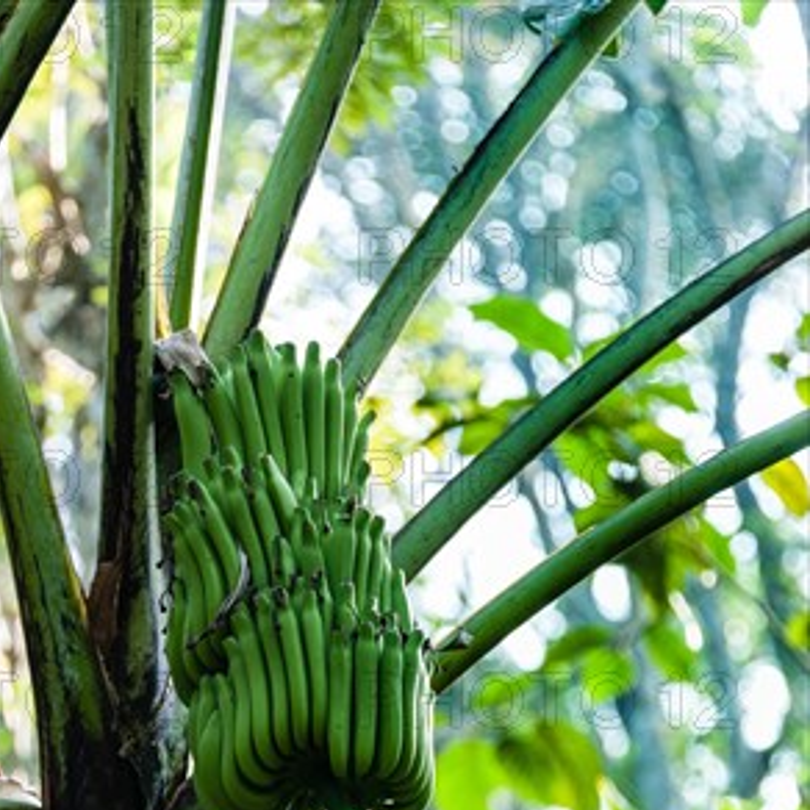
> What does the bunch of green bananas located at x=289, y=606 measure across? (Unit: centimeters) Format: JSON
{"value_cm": 23.1}
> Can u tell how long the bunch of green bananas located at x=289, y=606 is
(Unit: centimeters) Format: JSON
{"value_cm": 45.4}
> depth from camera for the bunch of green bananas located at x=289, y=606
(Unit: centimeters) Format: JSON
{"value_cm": 315.6}
